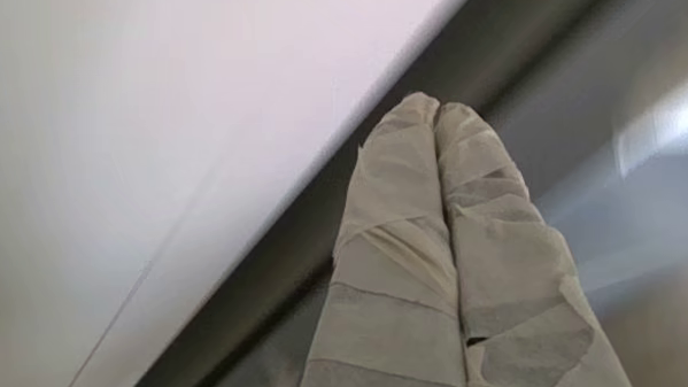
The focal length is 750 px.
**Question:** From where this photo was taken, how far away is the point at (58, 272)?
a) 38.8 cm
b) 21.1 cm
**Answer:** a

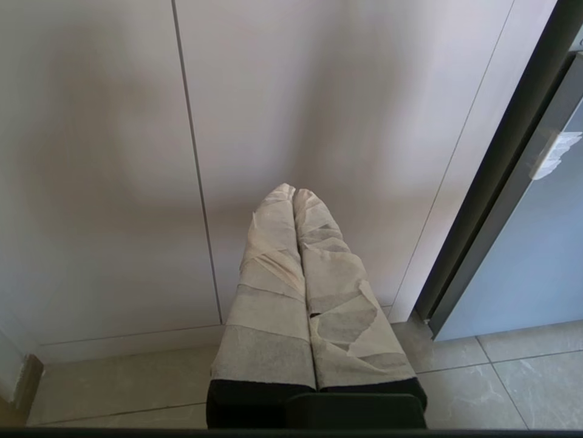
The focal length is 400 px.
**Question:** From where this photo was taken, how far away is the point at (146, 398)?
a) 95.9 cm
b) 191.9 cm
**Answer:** a

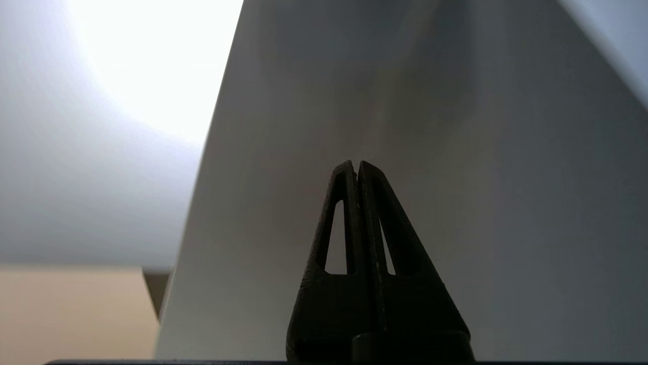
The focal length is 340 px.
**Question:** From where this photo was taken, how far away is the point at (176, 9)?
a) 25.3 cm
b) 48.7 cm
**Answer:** b

